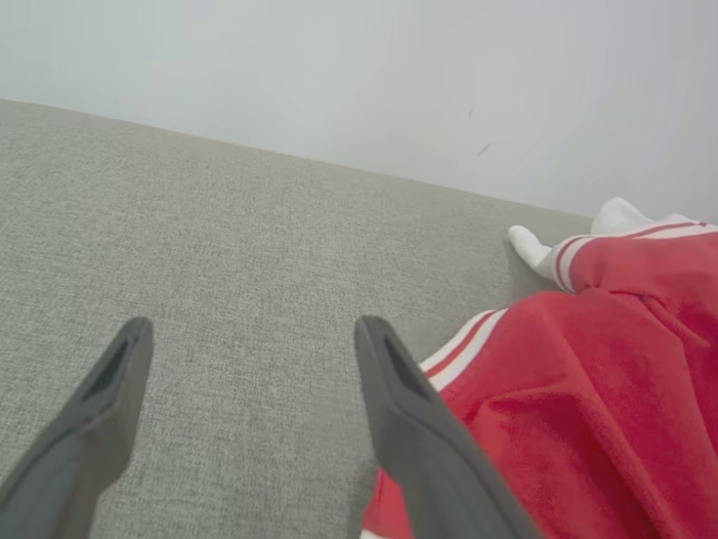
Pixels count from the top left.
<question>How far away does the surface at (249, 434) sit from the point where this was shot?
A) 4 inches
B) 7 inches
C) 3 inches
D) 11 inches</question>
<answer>B)</answer>
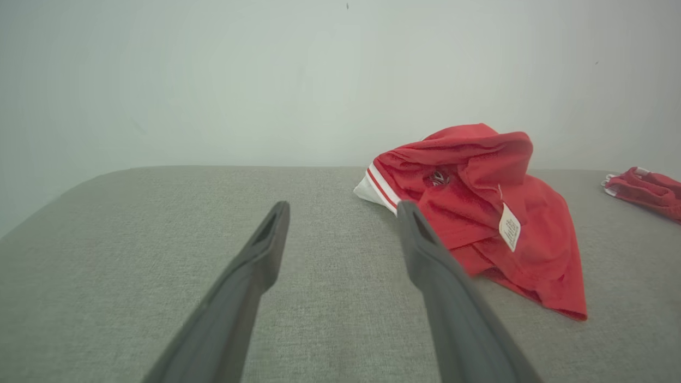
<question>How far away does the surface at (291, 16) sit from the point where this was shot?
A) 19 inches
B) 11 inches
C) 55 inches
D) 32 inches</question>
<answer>A)</answer>
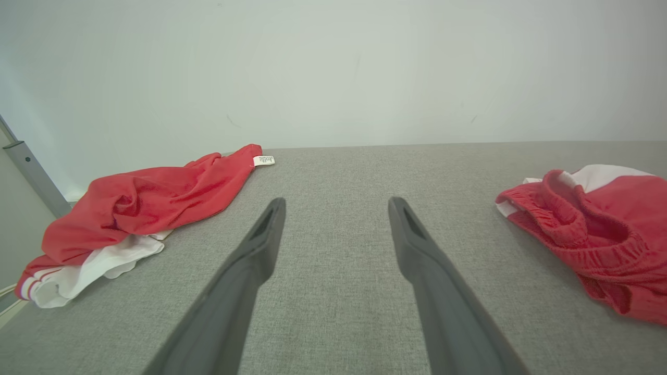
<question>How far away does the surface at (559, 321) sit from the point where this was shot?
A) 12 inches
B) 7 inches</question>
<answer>B)</answer>
